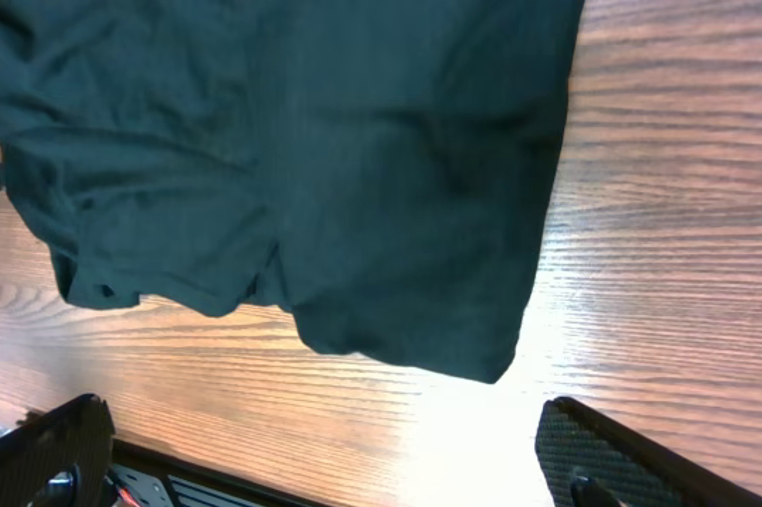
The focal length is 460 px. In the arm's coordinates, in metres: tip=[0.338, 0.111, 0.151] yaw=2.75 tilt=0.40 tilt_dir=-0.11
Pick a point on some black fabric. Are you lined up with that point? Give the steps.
Black fabric: at (286, 153)
Spot straight below the gripper: (440, 184)
Offset right in the picture ≈ -0.077 m
Offset up in the picture ≈ 0.004 m
Picture right, in the arm's axes = (cos(yaw), sin(yaw)) = (cos(2.75), sin(2.75)) = (-0.924, 0.382)
Picture up, in the arm's axes = (-sin(yaw), cos(yaw)) = (-0.382, -0.924)
Move = offset right × picture right + offset up × picture up = -0.077 × (-0.924, 0.382) + 0.004 × (-0.382, -0.924) = (0.070, -0.033) m
New position = tip + move = (0.338, 0.111) + (0.070, -0.033) = (0.408, 0.078) m
Length of the move = √(0.070² + (-0.033)²) = 0.077 m
Lined up (within 0.02 m)? 0.077 ≥ 0.02, so no
